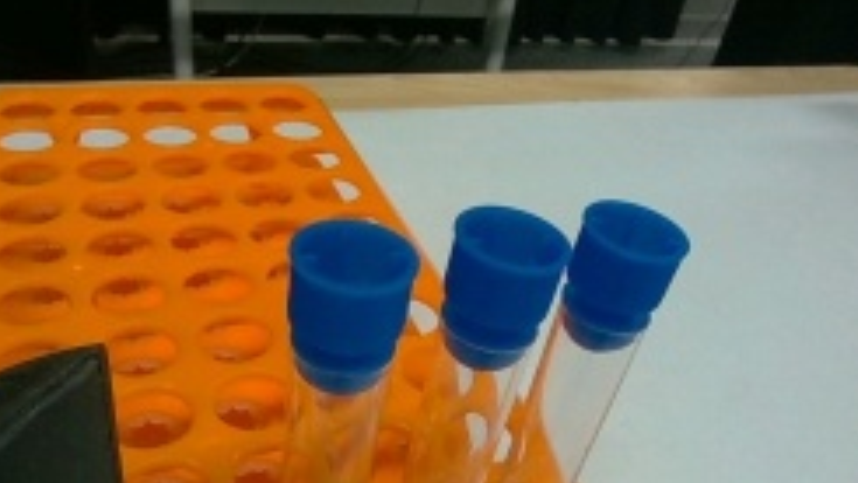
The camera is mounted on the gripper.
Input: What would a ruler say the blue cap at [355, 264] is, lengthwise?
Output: 23 millimeters
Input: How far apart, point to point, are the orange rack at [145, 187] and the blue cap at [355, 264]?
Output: 163 millimeters
